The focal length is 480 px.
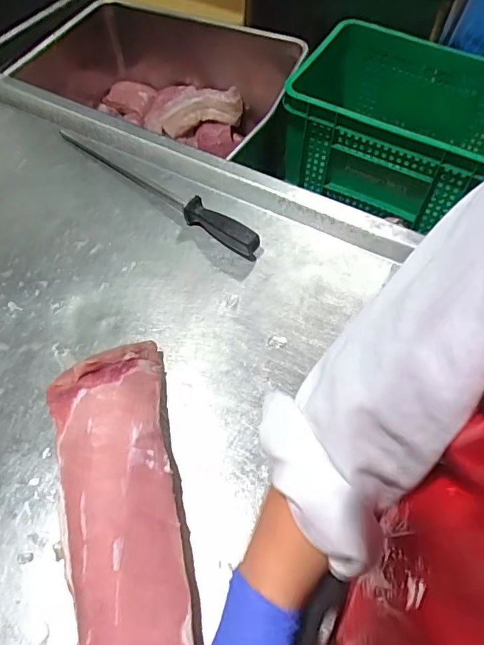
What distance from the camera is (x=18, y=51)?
4.357 feet

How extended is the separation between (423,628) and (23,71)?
5.354ft

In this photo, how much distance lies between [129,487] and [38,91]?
2.305 feet

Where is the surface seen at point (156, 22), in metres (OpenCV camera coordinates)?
(-0.245, -0.859, 1.367)

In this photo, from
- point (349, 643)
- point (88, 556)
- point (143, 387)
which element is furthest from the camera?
point (143, 387)

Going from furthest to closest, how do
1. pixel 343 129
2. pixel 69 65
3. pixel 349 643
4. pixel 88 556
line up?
pixel 69 65 → pixel 343 129 → pixel 88 556 → pixel 349 643

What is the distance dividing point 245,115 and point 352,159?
1.749ft

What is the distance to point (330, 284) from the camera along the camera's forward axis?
2.149 feet

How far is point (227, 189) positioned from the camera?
0.734 m

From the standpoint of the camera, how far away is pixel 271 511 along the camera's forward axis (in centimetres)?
32.6

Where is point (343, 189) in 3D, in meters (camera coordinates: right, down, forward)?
(0.246, -0.322, 1.158)

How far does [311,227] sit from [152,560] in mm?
476

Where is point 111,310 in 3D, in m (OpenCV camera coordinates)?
(-0.176, -0.016, 0.643)

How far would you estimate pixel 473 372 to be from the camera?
25.8cm

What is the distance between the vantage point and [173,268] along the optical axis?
2.224 ft

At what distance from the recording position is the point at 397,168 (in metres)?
1.043

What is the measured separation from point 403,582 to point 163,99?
57.76 inches

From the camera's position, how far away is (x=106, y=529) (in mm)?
444

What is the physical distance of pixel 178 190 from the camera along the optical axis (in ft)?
2.440

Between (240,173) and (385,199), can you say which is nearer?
(240,173)

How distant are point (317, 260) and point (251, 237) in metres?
0.101

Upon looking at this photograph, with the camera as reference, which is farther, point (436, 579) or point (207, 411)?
point (207, 411)

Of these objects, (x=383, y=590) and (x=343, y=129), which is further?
(x=343, y=129)
